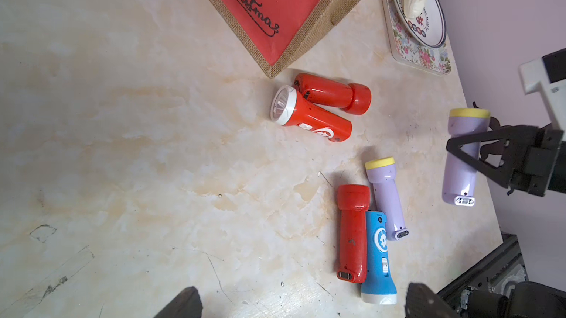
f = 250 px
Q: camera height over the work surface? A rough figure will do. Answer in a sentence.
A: The lens's height over the work surface is 29 centimeters.
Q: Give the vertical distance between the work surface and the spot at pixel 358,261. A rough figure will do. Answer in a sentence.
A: Measured up from the work surface, the spot at pixel 358,261 is at 3 centimeters.
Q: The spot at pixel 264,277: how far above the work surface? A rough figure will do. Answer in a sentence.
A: Relative to the work surface, the height of the spot at pixel 264,277 is 0 centimeters.
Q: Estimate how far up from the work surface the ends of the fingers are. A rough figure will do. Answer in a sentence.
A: The fingertips are 20 centimeters off the work surface.
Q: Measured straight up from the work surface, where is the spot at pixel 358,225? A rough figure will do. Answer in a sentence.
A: The spot at pixel 358,225 is 3 centimeters above the work surface.
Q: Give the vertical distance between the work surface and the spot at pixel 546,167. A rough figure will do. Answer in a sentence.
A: Measured up from the work surface, the spot at pixel 546,167 is at 21 centimeters.
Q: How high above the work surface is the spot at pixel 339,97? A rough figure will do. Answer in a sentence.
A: Measured up from the work surface, the spot at pixel 339,97 is at 3 centimeters.
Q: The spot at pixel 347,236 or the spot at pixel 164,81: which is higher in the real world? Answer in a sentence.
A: Of the spot at pixel 347,236 and the spot at pixel 164,81, the spot at pixel 347,236 is higher.
